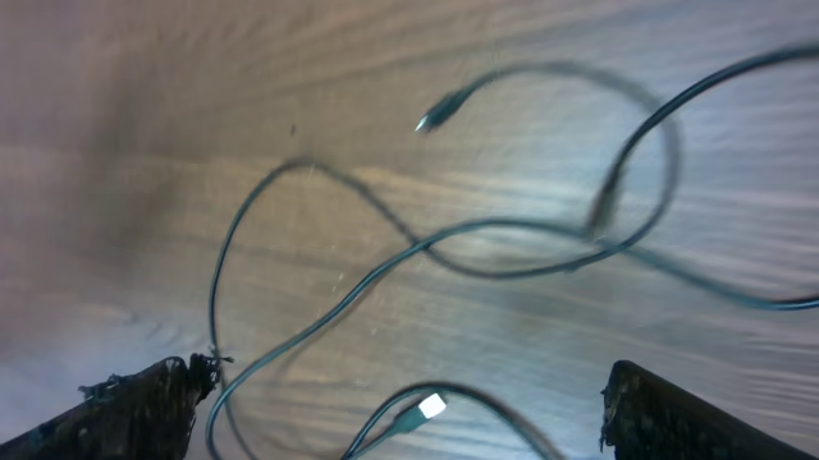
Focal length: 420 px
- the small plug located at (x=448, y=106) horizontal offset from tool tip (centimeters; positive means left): -2.8
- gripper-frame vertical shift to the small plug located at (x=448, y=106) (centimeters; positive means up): 2.9
